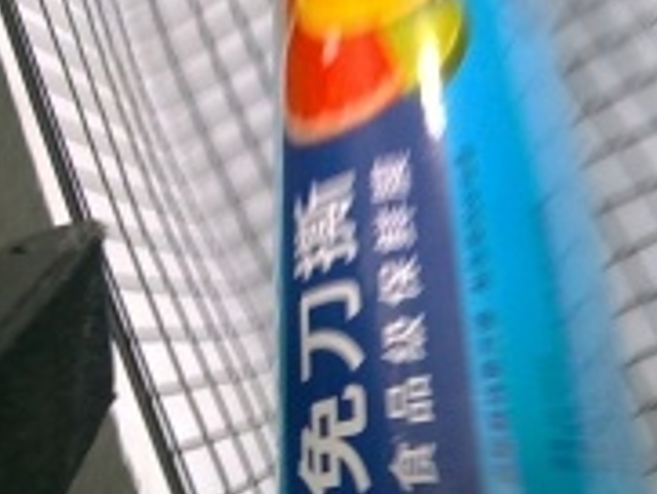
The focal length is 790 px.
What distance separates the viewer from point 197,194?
0.248 meters

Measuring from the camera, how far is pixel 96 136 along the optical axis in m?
0.208

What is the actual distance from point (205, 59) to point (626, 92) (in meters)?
0.128

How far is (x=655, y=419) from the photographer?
20.0 centimetres

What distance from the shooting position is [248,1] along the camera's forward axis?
0.816 ft

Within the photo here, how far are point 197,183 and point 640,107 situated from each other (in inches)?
5.20

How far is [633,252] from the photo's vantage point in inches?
8.09

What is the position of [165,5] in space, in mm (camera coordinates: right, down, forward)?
(-54, -80, 258)

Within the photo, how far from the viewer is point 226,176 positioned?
0.245m

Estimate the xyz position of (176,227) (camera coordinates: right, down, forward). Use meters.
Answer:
(-0.046, -0.006, 0.240)

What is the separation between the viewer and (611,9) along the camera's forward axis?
0.213 meters

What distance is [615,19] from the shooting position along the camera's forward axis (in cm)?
21.3

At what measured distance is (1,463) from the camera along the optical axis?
75 millimetres

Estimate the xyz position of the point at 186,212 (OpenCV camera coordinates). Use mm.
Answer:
(-44, -11, 247)
